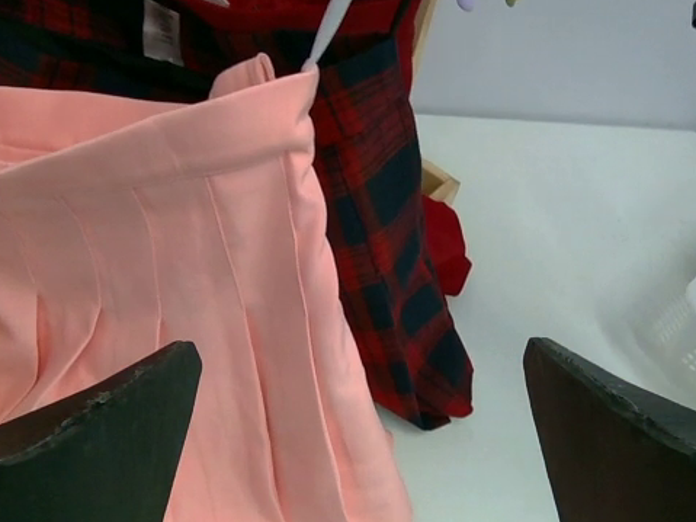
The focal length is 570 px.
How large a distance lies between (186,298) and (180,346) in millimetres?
207

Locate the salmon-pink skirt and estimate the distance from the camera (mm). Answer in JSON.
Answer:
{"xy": [116, 287], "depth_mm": 344}

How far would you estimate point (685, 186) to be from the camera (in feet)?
2.94

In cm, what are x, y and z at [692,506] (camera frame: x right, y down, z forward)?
(4.4, 3.2, 7.0)

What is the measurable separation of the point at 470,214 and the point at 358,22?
500 mm

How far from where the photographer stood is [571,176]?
0.85m

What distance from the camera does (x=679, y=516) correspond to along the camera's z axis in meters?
0.07

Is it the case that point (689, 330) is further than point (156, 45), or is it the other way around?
point (689, 330)

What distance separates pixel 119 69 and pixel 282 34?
0.487 ft

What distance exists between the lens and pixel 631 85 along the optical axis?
36.48 inches

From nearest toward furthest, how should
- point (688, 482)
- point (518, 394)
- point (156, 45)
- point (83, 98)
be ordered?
point (688, 482) < point (83, 98) < point (156, 45) < point (518, 394)

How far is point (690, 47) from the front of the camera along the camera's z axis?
88.5 centimetres

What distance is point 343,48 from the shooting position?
289 millimetres

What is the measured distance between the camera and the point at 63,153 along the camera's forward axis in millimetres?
251

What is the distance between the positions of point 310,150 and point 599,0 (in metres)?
0.71

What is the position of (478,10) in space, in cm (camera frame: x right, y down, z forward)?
(17.9, -34.2, 77.8)

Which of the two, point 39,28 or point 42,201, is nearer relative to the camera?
point 42,201

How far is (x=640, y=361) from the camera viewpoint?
2.109 feet
